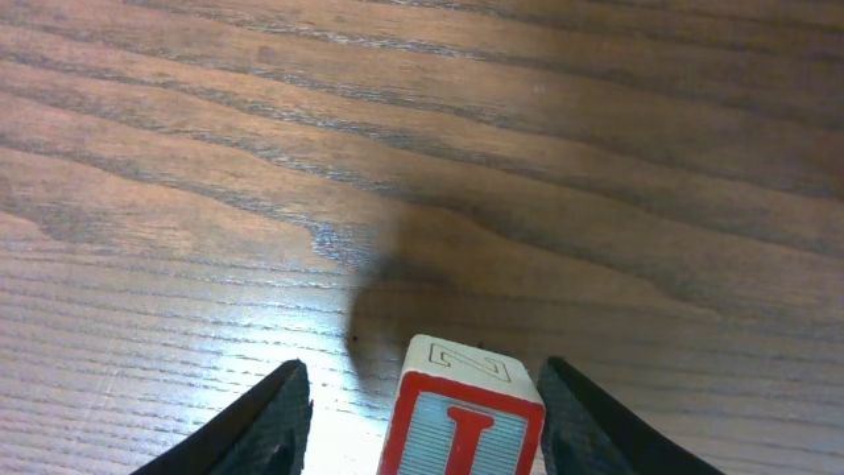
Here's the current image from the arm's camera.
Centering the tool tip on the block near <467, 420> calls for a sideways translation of 1.0 centimetres right.
